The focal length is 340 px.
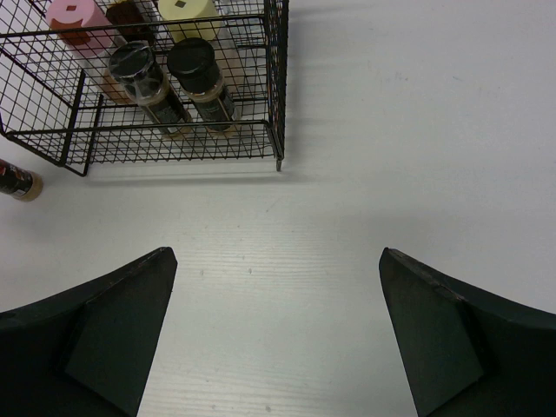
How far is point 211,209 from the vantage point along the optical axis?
1.270 feet

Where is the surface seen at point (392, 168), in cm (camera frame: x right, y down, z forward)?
(12.7, -4.2, 37.1)

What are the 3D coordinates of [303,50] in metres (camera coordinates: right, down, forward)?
(0.036, -0.198, 0.431)

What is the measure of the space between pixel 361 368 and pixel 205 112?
0.284 metres

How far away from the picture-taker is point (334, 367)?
32.3 cm

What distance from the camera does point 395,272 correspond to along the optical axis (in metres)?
0.128

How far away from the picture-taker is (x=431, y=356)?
0.098 metres

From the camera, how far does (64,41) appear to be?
1.023ft

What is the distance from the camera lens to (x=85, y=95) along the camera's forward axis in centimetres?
44.1

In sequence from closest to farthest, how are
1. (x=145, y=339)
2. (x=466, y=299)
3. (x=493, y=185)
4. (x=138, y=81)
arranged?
(x=466, y=299)
(x=145, y=339)
(x=138, y=81)
(x=493, y=185)

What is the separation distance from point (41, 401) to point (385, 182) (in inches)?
13.70

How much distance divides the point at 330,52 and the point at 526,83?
22.4 centimetres

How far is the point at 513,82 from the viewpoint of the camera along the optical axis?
37.9 centimetres

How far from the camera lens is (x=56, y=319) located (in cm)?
7.3

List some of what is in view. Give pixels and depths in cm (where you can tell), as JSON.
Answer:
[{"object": "cream-yellow-capped jar", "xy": [187, 9]}, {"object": "pink-capped jar", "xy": [74, 16], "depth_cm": 30.5}]

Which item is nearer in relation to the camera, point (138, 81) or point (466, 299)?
point (466, 299)

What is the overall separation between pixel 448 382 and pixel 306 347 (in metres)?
0.260

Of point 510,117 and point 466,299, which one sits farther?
point 510,117
